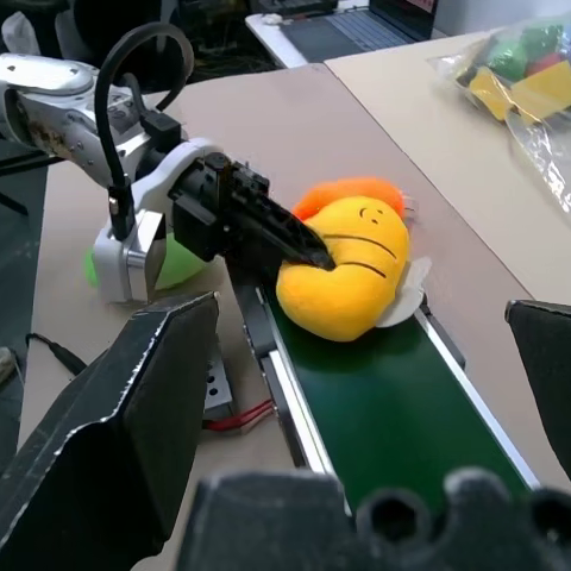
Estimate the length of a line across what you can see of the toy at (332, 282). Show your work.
Actual size ≈ 8.8 cm
Edge pixels: (285, 313), (407, 234)
Size in pixels = sqrt((407 - 285)^2 + (313 - 234)^2) = 145 px
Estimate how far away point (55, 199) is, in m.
0.498
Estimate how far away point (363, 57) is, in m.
0.739
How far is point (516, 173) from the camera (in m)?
0.503
